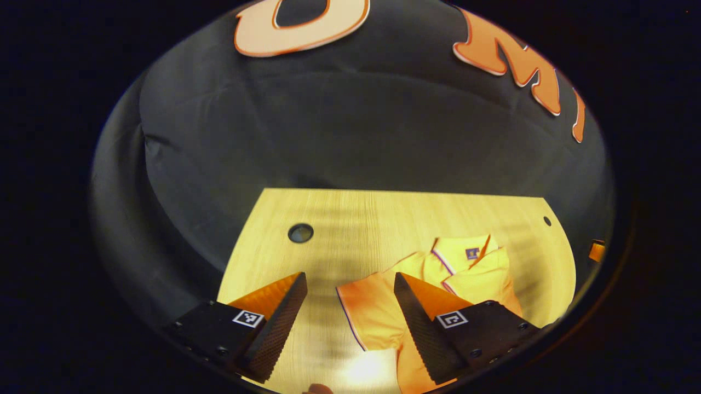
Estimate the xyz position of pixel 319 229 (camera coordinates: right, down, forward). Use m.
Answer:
(-0.066, 0.065, 0.357)

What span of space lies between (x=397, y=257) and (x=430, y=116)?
30.4cm

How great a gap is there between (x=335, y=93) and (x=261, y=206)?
0.340m

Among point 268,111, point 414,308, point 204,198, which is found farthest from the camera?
point 204,198

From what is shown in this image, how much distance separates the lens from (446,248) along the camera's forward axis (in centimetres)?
29.3

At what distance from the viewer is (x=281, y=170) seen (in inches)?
15.20

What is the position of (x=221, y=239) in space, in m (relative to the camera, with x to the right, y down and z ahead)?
(-0.424, 0.138, 0.448)

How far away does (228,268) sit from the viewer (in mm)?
270

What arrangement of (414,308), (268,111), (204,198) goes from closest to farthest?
(414,308), (268,111), (204,198)

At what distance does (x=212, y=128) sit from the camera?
25.8cm

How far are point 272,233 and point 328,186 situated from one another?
0.189m

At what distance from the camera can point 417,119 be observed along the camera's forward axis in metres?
0.273

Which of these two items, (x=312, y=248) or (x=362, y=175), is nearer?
(x=312, y=248)

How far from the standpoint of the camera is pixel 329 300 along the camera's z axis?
0.793 ft

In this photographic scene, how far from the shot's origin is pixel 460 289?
220mm

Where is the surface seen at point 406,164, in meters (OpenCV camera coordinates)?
(0.123, -0.094, 0.369)

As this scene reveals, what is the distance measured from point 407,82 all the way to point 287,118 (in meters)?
0.227

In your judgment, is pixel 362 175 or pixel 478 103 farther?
pixel 362 175

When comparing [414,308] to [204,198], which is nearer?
[414,308]

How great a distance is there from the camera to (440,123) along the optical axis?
27.4cm

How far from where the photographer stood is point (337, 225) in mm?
365

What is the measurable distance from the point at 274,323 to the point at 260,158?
38.1cm

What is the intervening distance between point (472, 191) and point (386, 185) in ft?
0.916
